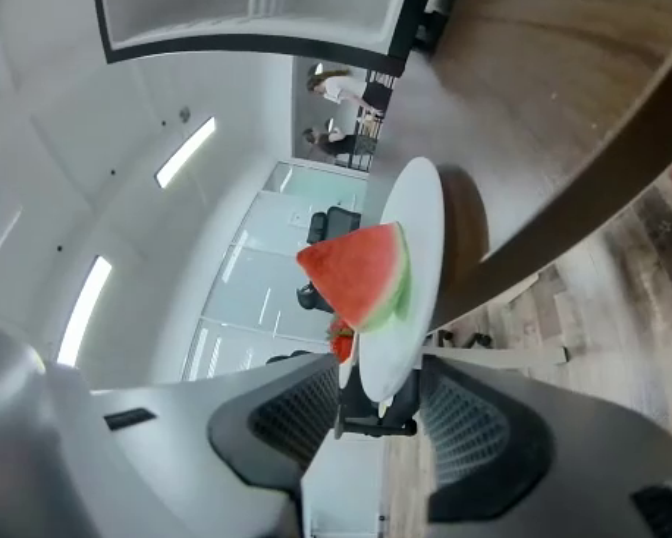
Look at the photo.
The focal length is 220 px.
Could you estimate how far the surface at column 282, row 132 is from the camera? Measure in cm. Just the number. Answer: 372
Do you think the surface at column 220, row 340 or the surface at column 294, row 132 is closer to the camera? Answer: surface at column 220, row 340
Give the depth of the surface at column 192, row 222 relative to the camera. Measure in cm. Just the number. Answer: 328
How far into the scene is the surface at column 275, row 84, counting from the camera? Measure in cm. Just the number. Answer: 293
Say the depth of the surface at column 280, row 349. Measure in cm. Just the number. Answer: 264
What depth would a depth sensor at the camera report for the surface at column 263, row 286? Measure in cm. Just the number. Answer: 297
